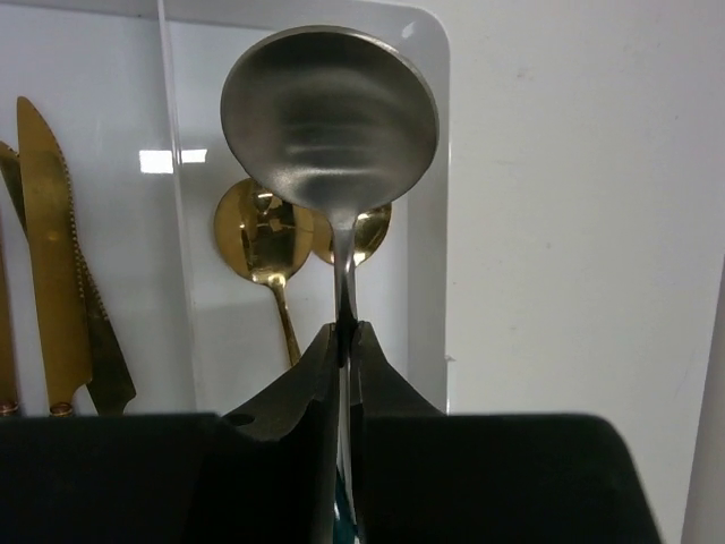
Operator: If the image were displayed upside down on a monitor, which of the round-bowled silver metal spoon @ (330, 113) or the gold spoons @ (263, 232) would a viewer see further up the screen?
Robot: The gold spoons.
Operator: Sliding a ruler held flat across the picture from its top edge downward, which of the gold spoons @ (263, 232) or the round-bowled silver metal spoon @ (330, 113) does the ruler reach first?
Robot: The round-bowled silver metal spoon.
